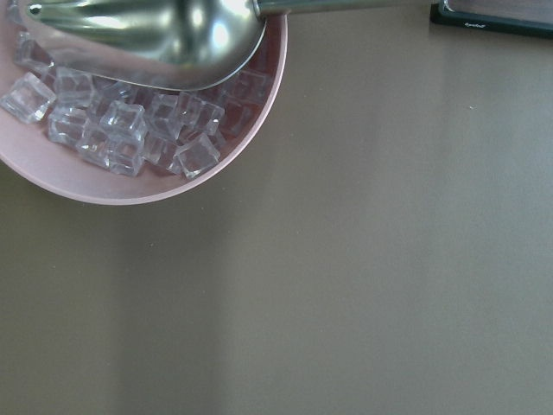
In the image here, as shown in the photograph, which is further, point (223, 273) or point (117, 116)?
point (223, 273)

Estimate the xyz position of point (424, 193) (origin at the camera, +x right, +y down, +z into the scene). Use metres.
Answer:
(0.122, -0.011, 0.333)

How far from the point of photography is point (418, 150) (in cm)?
33.1

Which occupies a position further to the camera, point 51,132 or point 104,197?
point 51,132

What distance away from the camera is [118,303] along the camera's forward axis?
335mm

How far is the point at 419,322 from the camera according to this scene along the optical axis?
0.339 metres

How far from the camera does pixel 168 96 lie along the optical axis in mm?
278

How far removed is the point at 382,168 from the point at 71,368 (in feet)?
1.022

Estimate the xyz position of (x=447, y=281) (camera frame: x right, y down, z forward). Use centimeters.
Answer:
(14.3, 6.3, 33.7)

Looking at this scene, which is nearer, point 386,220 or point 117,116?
point 117,116

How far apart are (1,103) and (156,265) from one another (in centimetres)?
16.0

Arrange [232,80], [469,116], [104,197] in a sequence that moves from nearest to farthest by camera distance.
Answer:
[104,197] → [232,80] → [469,116]

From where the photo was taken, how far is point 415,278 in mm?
336

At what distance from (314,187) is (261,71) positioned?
0.349 ft

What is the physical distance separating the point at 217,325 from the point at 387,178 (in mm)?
188

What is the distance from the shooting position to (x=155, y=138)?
0.282 m

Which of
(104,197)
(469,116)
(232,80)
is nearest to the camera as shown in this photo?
(104,197)

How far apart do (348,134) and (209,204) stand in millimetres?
129

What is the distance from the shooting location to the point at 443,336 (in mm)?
339

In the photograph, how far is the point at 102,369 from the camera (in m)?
0.338

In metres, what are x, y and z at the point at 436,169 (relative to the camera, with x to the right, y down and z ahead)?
(0.132, -0.031, 0.332)

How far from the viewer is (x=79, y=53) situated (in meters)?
0.245

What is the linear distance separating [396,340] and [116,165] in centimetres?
26.5
